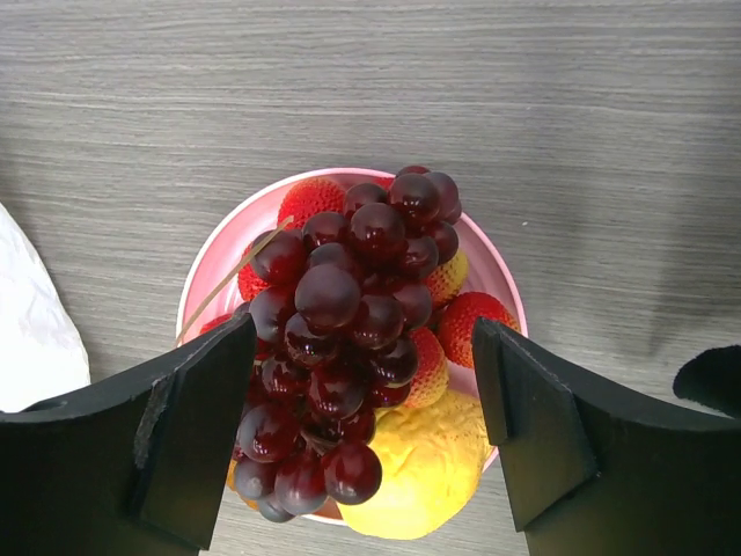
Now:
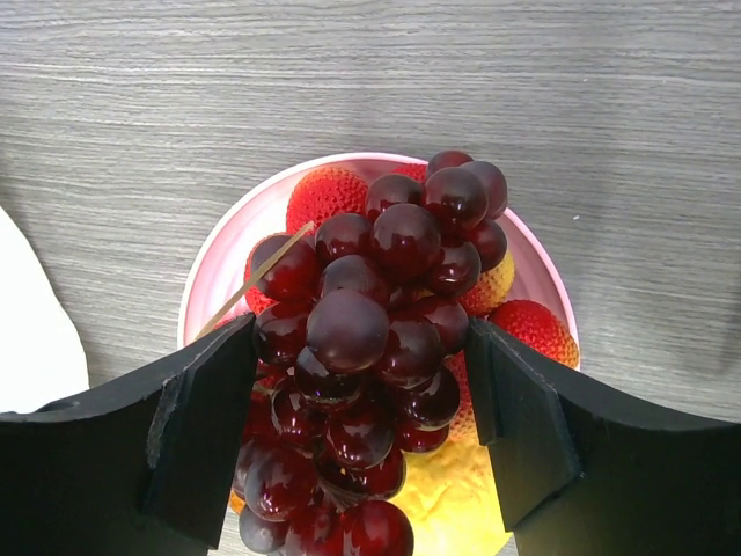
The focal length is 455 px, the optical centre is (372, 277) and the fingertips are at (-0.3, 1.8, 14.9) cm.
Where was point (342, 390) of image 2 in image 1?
[323, 349]
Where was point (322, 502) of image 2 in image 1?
[305, 448]
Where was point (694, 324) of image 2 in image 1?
[626, 314]
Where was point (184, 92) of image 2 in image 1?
[185, 117]
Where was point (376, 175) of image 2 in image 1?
[353, 184]
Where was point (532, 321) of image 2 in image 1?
[483, 307]
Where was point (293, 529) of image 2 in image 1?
[281, 473]
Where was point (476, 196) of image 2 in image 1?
[431, 196]
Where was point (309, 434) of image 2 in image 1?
[294, 392]
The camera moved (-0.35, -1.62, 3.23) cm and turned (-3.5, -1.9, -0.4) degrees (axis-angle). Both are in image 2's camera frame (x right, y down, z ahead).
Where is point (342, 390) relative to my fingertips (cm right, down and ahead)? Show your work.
Same point in image 1: (323, 349)
Lens distortion: small
Without the rotation = (323, 349) rotated by (3.5, 1.9, 0.4) degrees = (338, 320)
Parallax in y = 320 − 390 = -70 px
Pixels from centre = 320 − 277 = 43 px
Depth = (focal length × move down − pixels from centre × move ahead) / parallax = (455 × (-1.62) − 43 × 3.23) / (-70) = (-737.1 − 138.89) / (-70) = -875.99 / (-70) = 12.5 cm
Right of the camera = (x − centre x) × depth / focal length = (342 − 372) × 12.5 / 455 = -0.8 cm
Down from the camera = (y − centre y) × depth / focal length = (390 − 277) × 12.5 / 455 = 3.1 cm
From the fingertips = (right, down, depth) − fingertips = (-0.8, 3.1, 12.5) − (-0.3, 1.8, 14.9) = (-0.5, 1.3, -2.4) cm
Is that point where the fingertips would close? maybe
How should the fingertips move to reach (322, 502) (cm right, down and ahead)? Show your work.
Same point in image 1: (305, 448)
Lens distortion: small
Without the rotation = (305, 448) rotated by (3.5, 1.9, 0.4) degrees = (321, 416)
Parallax in y = 416 − 502 = -86 px
Pixels from centre = 416 − 277 = 139 px
Depth = (focal length × move down − pixels from centre × move ahead) / parallax = (455 × (-1.62) − 139 × 3.23) / (-86) = (-737.1 − 448.97) / (-86) = -1186.07 / (-86) = 13.8 cm
Right of the camera = (x − centre x) × depth / focal length = (322 − 372) × 13.8 / 455 = -1.5 cm
Down from the camera = (y − centre y) × depth / focal length = (502 − 277) × 13.8 / 455 = 6.8 cm
From the fingertips = (right, down, depth) − fingertips = (-1.5, 6.8, 13.8) − (-0.3, 1.8, 14.9) = (-1.2, 5.0, -1.1) cm
Is that point where the fingertips would close? no
